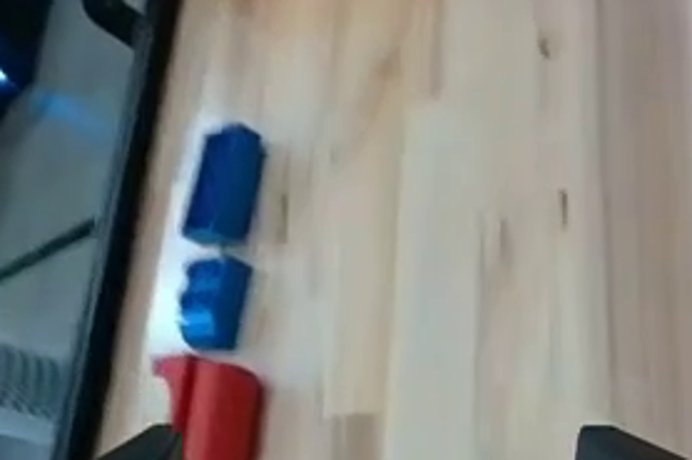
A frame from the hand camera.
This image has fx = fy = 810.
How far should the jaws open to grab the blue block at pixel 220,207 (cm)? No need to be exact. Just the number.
4
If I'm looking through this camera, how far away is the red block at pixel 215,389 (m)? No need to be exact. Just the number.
0.38
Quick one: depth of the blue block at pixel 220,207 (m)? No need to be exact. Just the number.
0.44
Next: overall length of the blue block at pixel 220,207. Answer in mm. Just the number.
69
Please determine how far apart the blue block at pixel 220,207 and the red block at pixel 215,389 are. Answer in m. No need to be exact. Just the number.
0.11
